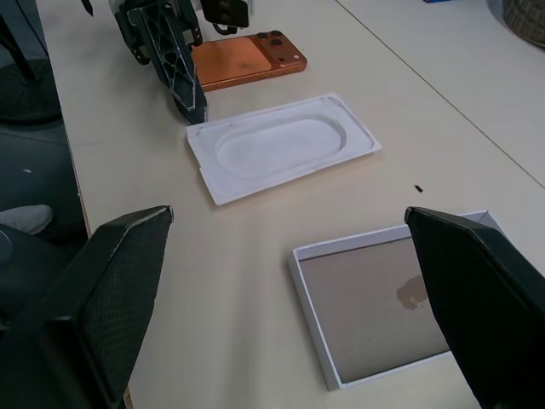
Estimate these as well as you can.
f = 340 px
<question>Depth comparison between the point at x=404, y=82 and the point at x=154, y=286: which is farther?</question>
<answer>The point at x=404, y=82 is more distant.</answer>
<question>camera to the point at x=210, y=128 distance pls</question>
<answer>That's 34.2cm.</answer>
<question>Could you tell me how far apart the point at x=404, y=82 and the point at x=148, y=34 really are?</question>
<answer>That's roughly 32.1cm.</answer>
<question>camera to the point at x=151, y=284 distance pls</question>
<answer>It's about 8.3cm away.</answer>
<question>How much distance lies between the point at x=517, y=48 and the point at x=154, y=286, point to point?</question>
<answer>Around 66.3cm, point to point.</answer>
